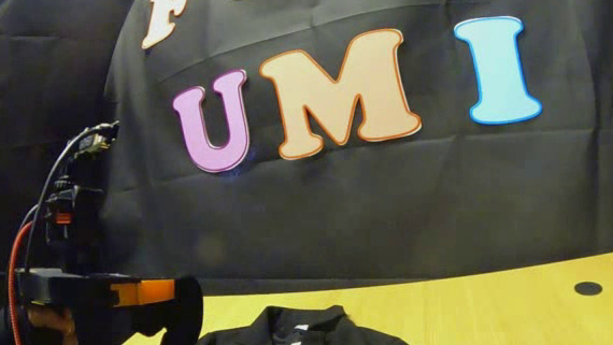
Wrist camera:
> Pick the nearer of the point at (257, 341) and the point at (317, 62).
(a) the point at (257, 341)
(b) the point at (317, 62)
(a)
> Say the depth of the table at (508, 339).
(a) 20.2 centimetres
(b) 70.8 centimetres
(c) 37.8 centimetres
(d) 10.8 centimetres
(c)
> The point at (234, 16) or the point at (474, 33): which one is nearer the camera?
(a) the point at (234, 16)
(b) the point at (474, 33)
(b)
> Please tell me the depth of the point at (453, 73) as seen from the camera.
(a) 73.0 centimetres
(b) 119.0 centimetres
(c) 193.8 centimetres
(a)
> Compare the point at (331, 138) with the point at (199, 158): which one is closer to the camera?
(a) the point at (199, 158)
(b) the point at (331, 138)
(b)
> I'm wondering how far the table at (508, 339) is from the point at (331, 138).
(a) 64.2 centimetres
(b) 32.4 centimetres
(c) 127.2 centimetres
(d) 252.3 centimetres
(a)
